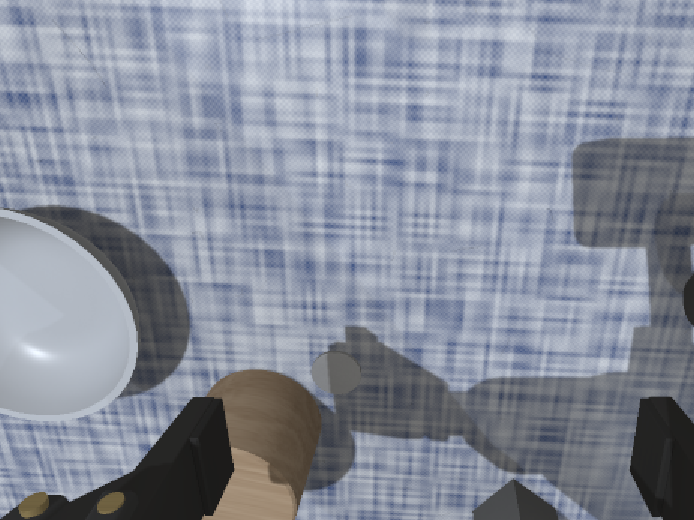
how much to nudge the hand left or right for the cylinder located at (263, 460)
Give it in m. 0.059 to the left
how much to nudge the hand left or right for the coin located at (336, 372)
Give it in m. 0.040 to the left
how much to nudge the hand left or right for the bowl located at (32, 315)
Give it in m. 0.166 to the left
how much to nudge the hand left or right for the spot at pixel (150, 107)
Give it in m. 0.101 to the left
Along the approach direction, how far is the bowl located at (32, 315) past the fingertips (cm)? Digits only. 7.5
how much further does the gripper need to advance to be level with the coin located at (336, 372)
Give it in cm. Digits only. 7.6
